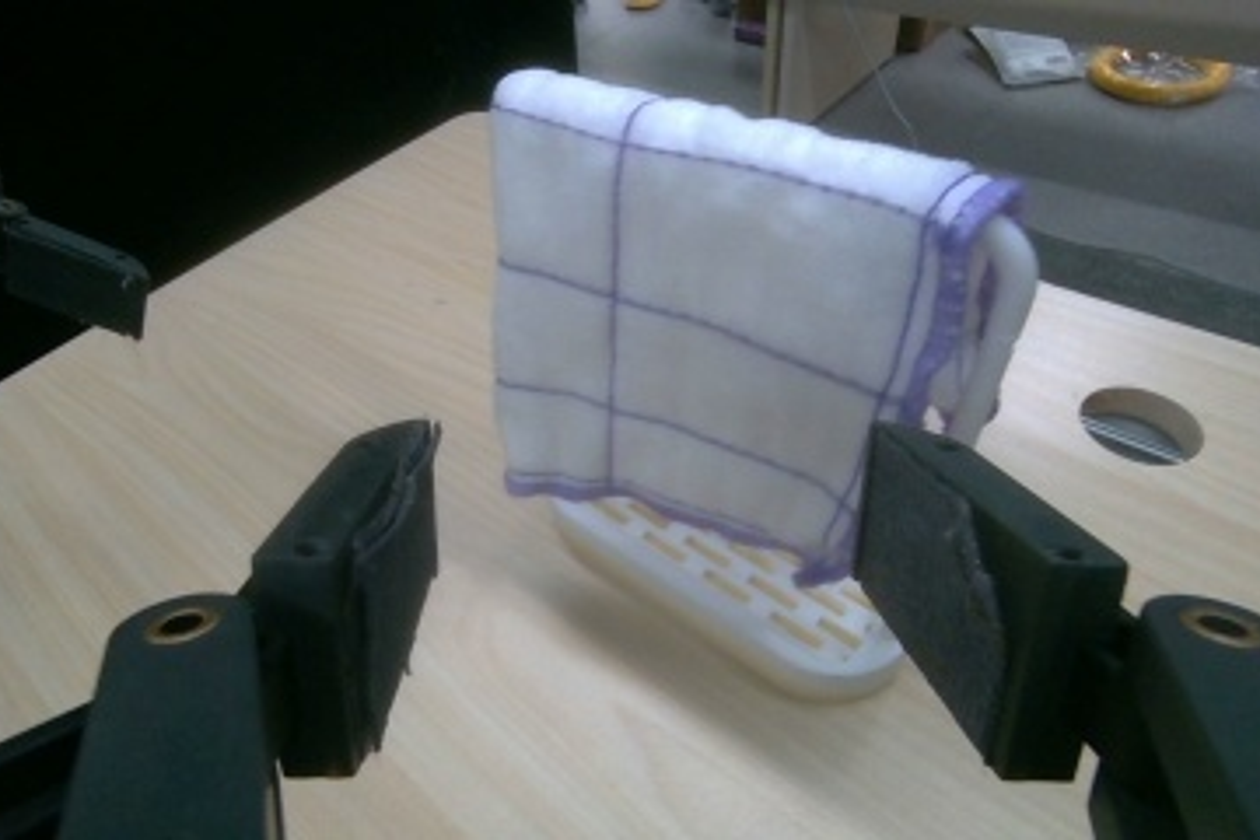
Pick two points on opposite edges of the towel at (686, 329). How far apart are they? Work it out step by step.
Actual span ≈ 13.7 cm
Edge pixels: (499, 290), (965, 388)
Span in pixels = √((965 − 499)² + (388 − 290)²) = 476 px
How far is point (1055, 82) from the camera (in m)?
1.778
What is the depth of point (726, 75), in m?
2.028
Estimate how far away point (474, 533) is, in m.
0.356
